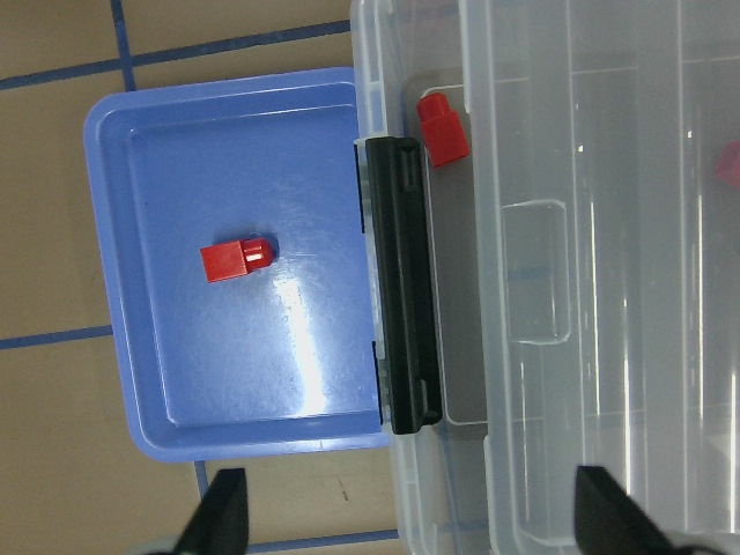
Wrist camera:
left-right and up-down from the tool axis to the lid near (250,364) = left: 128 mm / down: 59 mm
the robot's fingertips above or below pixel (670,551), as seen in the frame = above
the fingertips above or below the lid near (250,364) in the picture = below
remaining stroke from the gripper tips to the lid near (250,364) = 341 mm
